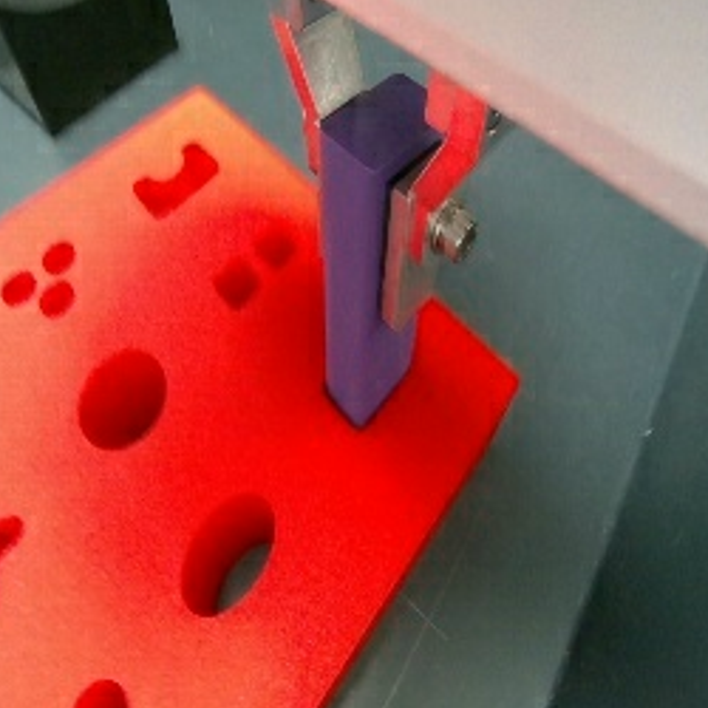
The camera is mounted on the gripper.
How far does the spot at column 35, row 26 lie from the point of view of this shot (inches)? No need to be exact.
about 11 inches
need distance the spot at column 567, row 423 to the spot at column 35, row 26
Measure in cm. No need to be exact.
about 38 centimeters
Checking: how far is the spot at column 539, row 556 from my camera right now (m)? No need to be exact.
about 0.21 meters
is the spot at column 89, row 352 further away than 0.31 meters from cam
no
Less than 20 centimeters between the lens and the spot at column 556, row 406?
no
